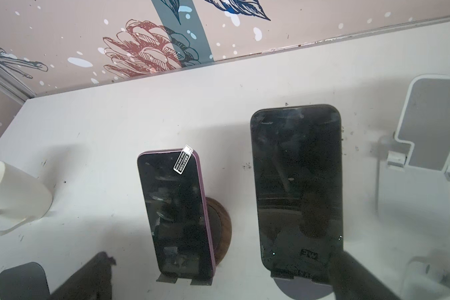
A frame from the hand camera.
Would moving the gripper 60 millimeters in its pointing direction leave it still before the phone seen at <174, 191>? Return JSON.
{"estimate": true}
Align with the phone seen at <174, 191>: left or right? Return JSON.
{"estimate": "left"}
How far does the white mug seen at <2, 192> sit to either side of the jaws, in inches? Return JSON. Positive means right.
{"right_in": -13.4}
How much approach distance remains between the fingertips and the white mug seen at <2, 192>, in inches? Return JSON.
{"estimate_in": 8.5}
